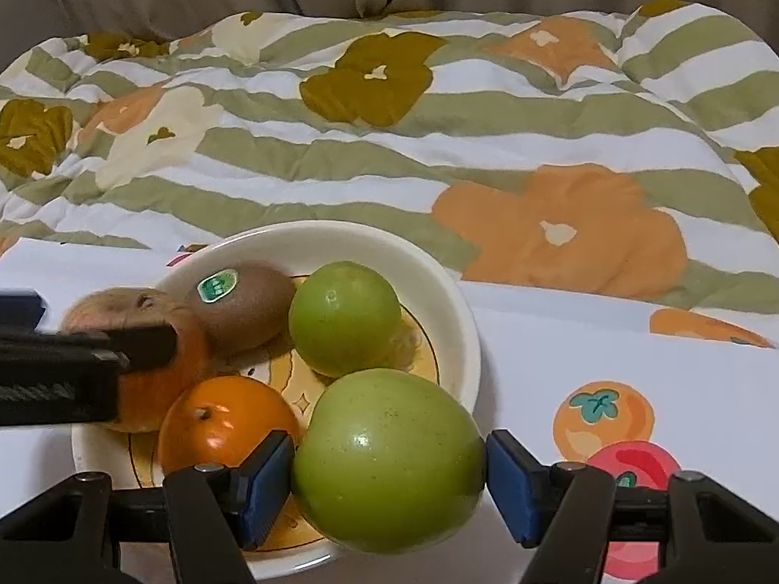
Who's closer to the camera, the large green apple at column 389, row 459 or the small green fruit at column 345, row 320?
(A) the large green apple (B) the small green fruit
(A) the large green apple
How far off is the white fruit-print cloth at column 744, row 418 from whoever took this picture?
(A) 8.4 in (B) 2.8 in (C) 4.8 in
(A) 8.4 in
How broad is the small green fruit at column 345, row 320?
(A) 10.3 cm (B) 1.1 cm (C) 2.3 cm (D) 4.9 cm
(D) 4.9 cm
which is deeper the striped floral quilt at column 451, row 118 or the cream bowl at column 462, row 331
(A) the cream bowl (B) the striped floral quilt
(B) the striped floral quilt
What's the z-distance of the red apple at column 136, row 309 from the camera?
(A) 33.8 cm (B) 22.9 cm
(B) 22.9 cm
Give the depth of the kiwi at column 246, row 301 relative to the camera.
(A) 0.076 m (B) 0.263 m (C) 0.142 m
(B) 0.263 m
